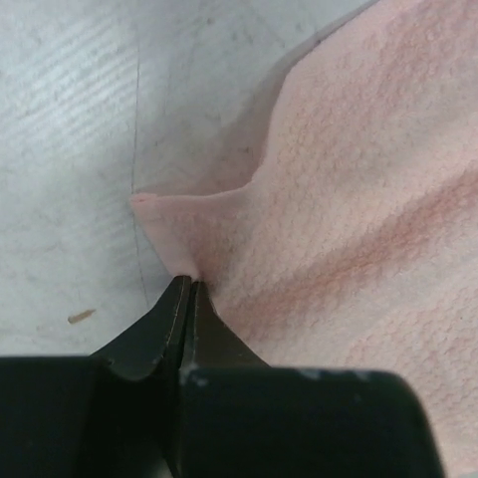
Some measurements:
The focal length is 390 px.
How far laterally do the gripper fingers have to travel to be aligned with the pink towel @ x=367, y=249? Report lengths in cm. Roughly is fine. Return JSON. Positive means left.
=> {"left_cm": -7}
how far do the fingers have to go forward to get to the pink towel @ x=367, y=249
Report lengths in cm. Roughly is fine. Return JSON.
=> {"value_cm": 1}
